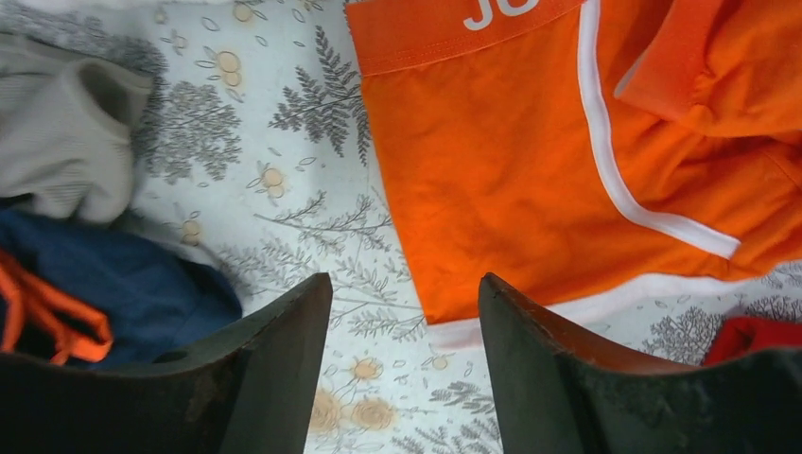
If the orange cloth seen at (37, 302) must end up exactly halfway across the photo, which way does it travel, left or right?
right

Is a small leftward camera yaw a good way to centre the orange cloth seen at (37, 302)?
yes

